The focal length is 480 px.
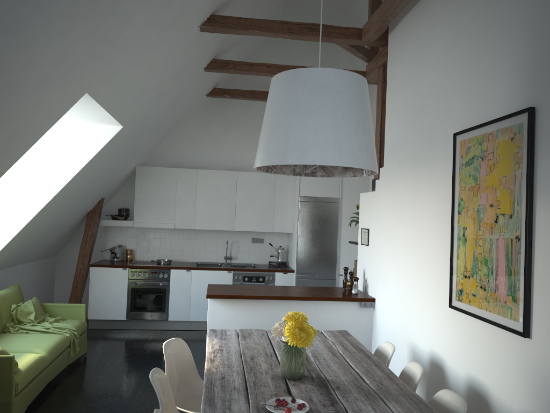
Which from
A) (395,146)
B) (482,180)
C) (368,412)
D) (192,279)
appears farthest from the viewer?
(192,279)

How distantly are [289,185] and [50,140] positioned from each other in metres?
3.50

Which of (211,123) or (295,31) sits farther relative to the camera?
(211,123)

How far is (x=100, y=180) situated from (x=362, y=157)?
4497 millimetres

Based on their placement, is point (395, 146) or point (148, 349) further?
point (148, 349)

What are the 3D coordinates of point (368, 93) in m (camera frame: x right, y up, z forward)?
(0.51, 0.61, 2.60)

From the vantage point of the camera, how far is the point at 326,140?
236 cm

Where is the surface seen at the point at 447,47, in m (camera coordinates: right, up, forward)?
(1.25, 1.16, 3.47)

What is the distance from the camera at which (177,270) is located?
22.4 ft

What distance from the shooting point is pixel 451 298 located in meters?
3.19

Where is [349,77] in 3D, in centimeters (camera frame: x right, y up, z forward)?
(38, 67, 246)

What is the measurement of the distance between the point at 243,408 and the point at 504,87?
2.25 meters

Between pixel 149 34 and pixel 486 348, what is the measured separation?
331 centimetres

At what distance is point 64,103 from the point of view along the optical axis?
3.52 metres

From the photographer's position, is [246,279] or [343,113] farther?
[246,279]

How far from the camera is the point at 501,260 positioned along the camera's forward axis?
2645 millimetres

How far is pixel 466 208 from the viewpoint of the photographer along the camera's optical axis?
3.04 meters

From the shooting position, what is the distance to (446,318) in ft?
10.8

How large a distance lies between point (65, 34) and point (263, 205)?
4702 millimetres

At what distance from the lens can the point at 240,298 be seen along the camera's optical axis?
182 inches

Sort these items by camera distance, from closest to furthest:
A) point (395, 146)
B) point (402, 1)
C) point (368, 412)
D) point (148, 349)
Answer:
1. point (368, 412)
2. point (402, 1)
3. point (395, 146)
4. point (148, 349)

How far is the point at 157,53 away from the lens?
14.0 feet

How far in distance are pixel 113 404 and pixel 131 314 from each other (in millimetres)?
2691
